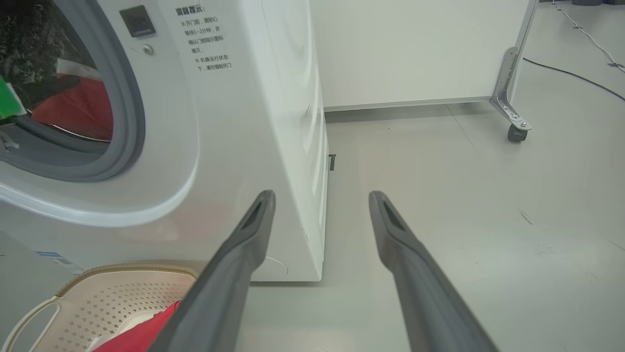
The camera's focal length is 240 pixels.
Q1. Compute the norm of the vector from the spot at pixel column 565, row 178 to the spot at pixel column 196, row 16.
(A) 170.8 centimetres
(B) 118.3 centimetres
(C) 81.9 centimetres
A1. C

Q2. The spot at pixel column 196, row 16 and the spot at pixel column 160, row 52: how much farther off is the second one?
(A) 9.5 centimetres
(B) 3.2 centimetres
(C) 16.3 centimetres
(D) 5.5 centimetres
A2. B

Q3. depth from camera for the spot at pixel column 559, row 135
(A) 68.6 centimetres
(B) 114.5 centimetres
(C) 41.1 centimetres
(D) 191.2 centimetres
A3. A

Q4. Depth reading at the spot at pixel column 568, row 331?
(A) 35.1 centimetres
(B) 165.3 centimetres
(C) 76.1 centimetres
A4. A

Q5. Say which is more distant from the camera: the spot at pixel column 260, row 60 or the spot at pixel column 565, row 178.
(A) the spot at pixel column 565, row 178
(B) the spot at pixel column 260, row 60
A5. A

Q6. Distance of the spot at pixel column 309, row 296 from camera < 30 centimetres?
(A) No
(B) Yes
A6. A

Q7. What distance is there between the spot at pixel column 568, row 331 and the spot at pixel column 309, row 296?
(A) 70.6 centimetres
(B) 42.2 centimetres
A7. B

